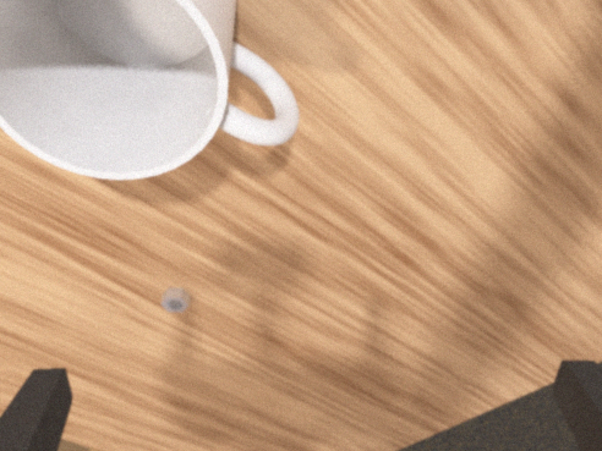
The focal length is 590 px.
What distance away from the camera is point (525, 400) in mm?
1918

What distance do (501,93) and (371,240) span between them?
0.12 meters

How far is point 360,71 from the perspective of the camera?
0.28 meters

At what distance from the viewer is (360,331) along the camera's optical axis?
0.43 m

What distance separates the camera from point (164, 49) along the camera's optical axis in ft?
0.88

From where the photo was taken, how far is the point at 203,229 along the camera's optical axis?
1.162 ft

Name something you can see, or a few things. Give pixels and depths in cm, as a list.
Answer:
- mug (116, 48): 26.6 cm
- nut (175, 300): 38.7 cm

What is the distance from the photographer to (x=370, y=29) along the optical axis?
270mm

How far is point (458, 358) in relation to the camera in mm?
461

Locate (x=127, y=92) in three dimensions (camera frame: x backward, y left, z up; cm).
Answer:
(-25.6, 7.6, 5.9)

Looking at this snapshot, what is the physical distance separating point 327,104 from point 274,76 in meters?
0.05

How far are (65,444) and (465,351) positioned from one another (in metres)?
0.45

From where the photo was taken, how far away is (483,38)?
276 millimetres

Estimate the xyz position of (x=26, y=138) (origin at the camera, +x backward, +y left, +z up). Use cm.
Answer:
(-20.6, 9.8, 3.1)

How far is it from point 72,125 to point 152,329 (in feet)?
0.74
